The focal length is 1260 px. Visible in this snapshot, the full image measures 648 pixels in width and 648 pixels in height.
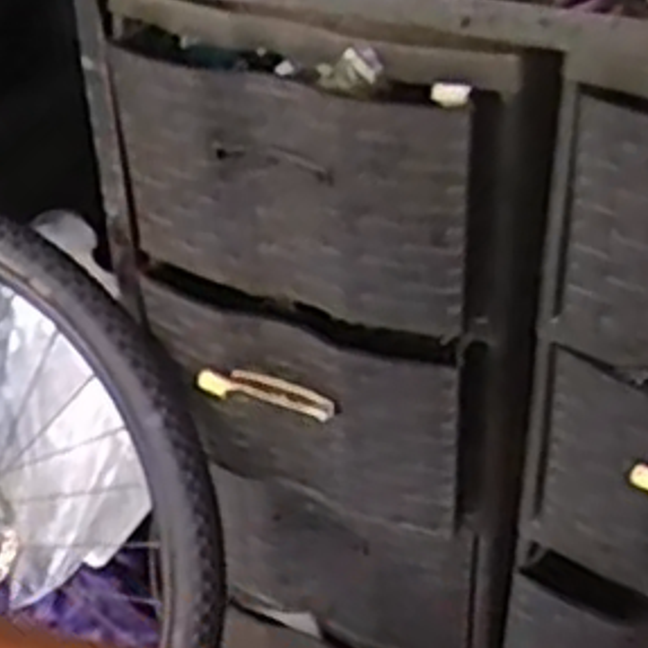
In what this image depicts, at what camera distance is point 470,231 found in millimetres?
910

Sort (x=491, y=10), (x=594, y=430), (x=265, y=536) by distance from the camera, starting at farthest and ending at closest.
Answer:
1. (x=265, y=536)
2. (x=594, y=430)
3. (x=491, y=10)

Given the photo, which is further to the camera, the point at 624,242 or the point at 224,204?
the point at 224,204

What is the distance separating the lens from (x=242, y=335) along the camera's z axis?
1.015 meters

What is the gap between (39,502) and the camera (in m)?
1.220

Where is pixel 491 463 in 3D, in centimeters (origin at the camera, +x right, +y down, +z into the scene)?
(13.6, 11.5, 103.5)

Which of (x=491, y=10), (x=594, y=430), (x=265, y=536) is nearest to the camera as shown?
(x=491, y=10)

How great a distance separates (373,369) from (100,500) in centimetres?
36.5

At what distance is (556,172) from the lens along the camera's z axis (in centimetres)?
87.2

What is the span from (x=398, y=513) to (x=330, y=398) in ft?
0.409

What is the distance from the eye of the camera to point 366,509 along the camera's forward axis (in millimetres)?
1073

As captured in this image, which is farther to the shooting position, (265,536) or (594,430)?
(265,536)

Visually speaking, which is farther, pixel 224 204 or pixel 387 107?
pixel 224 204

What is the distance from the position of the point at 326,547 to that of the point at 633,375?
397 mm

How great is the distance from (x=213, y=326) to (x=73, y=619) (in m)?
0.525

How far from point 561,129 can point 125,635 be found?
819 millimetres

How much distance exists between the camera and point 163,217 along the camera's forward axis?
3.336 feet

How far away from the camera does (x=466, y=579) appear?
1.135m

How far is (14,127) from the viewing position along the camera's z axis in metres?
1.306

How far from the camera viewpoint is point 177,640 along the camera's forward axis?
1.105m

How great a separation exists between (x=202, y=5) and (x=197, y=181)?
13.3 centimetres

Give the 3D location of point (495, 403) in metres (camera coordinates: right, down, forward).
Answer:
(0.135, 0.063, 1.001)

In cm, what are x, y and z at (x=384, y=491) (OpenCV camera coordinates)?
(5.0, 13.9, 105.0)
